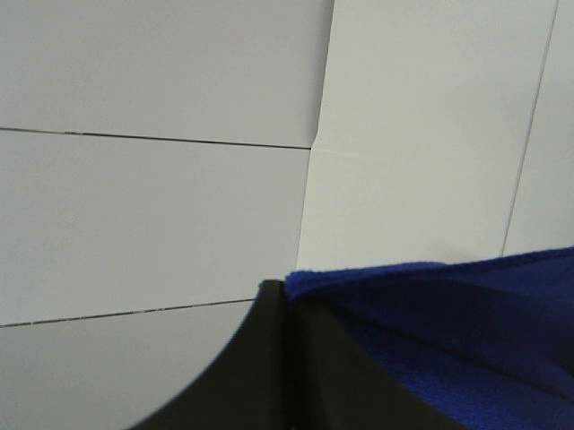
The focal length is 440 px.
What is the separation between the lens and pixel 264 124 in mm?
1058

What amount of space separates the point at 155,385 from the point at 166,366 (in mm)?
53

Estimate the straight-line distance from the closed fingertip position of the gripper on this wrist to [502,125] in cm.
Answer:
61.8

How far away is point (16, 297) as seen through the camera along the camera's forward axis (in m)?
0.936

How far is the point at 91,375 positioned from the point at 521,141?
1.016 meters

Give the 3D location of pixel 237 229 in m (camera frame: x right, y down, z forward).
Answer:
(-0.119, 0.085, 1.093)

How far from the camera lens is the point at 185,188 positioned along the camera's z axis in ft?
3.350

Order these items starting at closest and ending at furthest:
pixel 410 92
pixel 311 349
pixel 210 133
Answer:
pixel 311 349 → pixel 410 92 → pixel 210 133

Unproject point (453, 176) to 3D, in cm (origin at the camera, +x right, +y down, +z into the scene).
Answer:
(27.2, -3.0, 72.0)

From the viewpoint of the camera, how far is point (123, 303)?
102.7 centimetres

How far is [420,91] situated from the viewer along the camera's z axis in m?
0.789

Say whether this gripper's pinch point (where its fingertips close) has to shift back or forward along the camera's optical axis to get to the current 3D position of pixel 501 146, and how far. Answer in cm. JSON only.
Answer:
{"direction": "forward", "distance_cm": 51.9}

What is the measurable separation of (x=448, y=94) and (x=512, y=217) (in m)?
0.228

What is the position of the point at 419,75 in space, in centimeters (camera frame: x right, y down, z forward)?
(23.8, -21.3, 79.1)

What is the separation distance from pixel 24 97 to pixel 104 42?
7.26 inches

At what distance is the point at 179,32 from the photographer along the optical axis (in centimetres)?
93.9

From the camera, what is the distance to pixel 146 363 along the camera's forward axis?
108.7cm

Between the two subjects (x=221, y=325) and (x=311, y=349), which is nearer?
(x=311, y=349)

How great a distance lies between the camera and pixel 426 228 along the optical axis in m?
0.774

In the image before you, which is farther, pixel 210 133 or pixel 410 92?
pixel 210 133

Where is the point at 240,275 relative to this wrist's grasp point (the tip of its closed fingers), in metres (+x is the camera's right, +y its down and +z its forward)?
(-0.114, 0.173, 1.007)

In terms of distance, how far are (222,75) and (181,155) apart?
0.662 ft

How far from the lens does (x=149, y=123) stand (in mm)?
957

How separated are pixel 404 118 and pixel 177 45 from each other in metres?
0.497

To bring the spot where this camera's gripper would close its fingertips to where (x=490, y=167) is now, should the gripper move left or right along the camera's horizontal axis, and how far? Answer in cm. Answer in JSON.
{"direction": "right", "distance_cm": 30.2}

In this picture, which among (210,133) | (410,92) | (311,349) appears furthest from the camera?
(210,133)

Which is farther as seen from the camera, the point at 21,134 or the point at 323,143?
the point at 323,143
